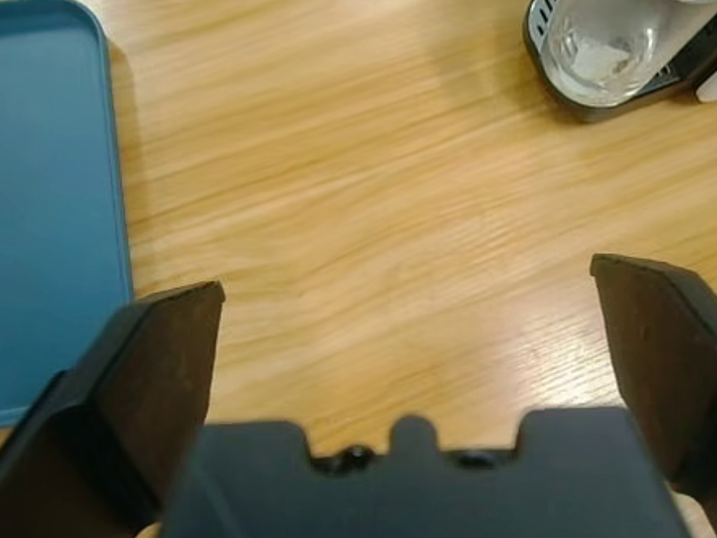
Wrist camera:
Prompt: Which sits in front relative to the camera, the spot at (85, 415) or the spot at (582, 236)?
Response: The spot at (85, 415).

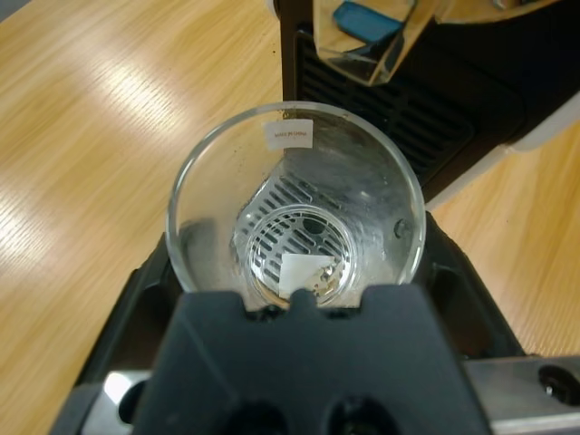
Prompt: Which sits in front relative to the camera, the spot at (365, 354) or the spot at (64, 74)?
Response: The spot at (365, 354).

